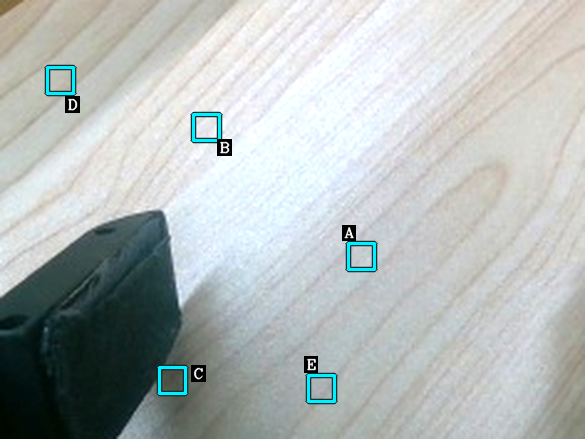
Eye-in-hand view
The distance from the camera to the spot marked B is 122 mm.
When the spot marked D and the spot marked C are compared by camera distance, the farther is the spot marked D.
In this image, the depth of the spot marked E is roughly 94 mm.
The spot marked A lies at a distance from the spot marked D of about 82 mm.
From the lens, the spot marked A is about 104 mm away.
